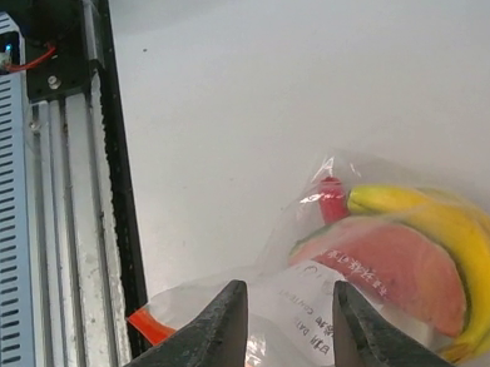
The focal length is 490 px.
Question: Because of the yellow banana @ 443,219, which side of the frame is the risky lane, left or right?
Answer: right

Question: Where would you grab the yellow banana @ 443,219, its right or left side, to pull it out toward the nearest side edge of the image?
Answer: right

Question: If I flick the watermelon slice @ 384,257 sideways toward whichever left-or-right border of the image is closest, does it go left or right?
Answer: right

